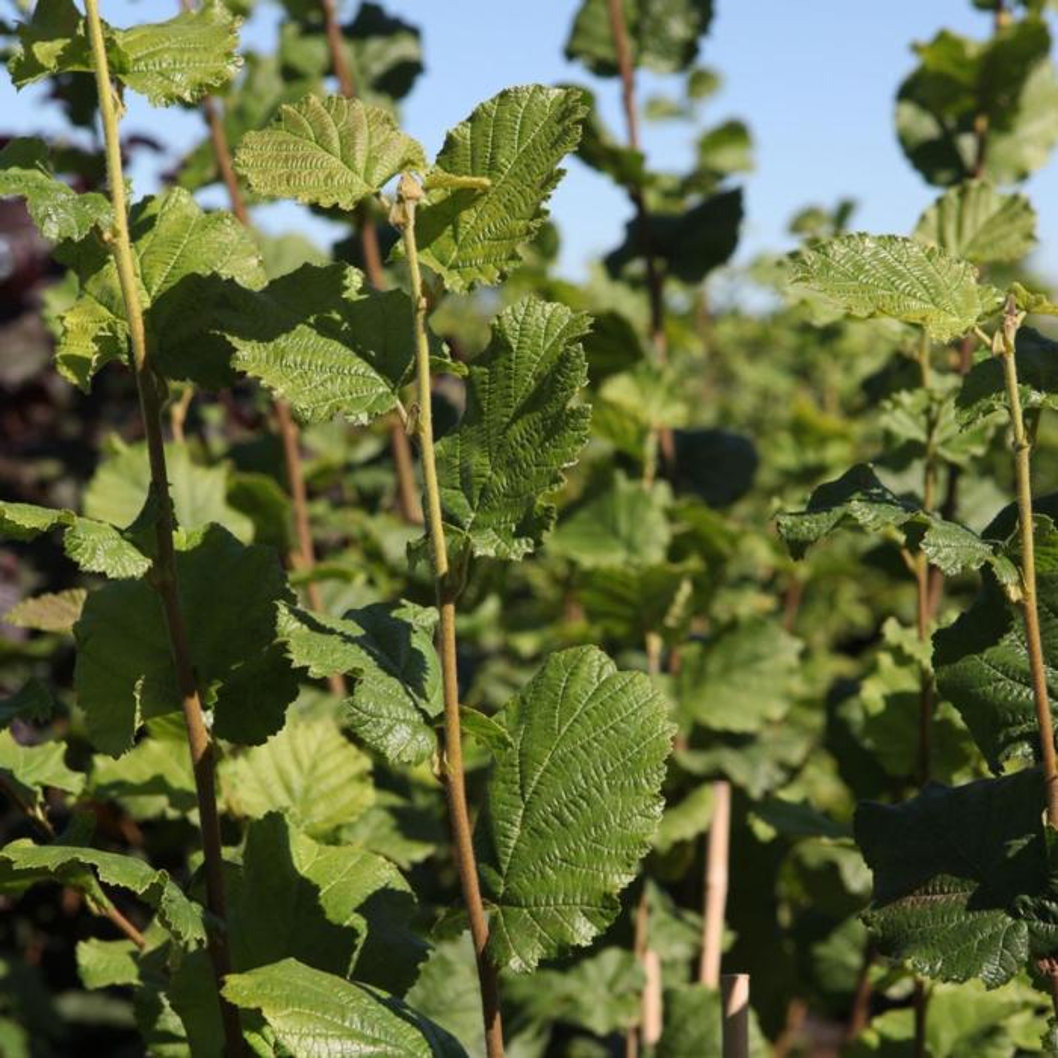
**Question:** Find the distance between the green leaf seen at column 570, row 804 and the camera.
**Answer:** roughly 69.7 cm

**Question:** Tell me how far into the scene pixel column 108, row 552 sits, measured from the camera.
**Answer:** roughly 68.0 cm

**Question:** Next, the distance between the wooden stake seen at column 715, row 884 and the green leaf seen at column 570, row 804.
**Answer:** roughly 32.7 cm

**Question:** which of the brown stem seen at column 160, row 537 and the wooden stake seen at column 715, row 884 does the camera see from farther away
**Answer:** the wooden stake

